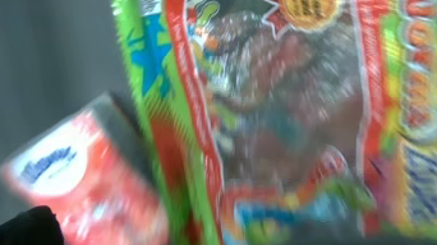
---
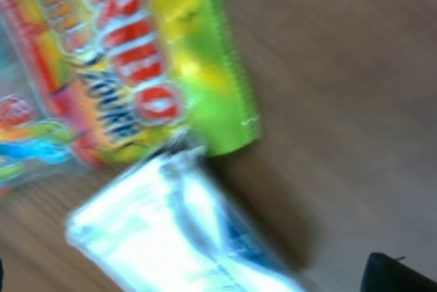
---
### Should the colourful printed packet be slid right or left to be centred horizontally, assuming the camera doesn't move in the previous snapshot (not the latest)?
left

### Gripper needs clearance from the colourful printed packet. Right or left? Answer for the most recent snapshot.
right

